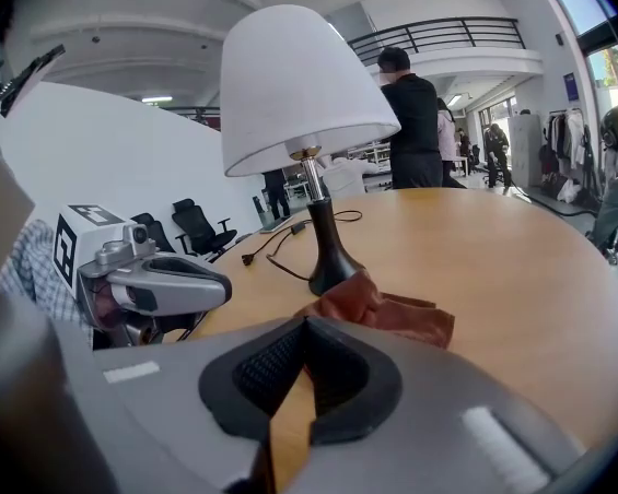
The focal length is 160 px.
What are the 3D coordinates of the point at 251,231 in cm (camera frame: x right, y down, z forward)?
(-111.1, -29.8, 303.8)

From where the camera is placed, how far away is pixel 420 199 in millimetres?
484

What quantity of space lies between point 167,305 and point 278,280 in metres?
0.22

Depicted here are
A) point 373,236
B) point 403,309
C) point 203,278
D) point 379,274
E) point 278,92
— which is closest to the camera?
point 278,92

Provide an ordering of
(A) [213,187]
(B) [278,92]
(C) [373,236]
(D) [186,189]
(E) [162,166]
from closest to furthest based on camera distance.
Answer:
(B) [278,92] < (C) [373,236] < (E) [162,166] < (D) [186,189] < (A) [213,187]

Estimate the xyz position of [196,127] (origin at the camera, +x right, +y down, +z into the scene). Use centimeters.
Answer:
(-183.2, -191.2, 195.8)

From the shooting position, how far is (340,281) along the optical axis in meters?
0.23

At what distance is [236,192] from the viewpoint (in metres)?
2.79

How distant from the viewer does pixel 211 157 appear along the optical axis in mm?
2286

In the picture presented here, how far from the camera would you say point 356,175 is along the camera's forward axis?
1.40 m

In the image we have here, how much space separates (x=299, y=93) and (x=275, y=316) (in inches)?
9.78

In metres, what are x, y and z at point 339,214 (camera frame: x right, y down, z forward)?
(0.107, -0.112, 0.560)

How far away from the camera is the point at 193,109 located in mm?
2846

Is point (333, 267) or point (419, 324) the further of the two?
point (333, 267)

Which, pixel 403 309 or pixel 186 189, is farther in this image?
pixel 186 189

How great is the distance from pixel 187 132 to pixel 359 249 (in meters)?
3.04

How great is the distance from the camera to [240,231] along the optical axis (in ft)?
9.22

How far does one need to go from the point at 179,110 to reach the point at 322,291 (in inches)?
202.17

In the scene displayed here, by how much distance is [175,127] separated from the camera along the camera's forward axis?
165.8 centimetres

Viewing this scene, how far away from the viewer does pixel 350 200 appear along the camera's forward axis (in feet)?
2.33

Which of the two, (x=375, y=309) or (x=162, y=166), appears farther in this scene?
(x=162, y=166)

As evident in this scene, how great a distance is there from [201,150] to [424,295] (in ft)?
10.26

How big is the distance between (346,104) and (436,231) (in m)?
0.31
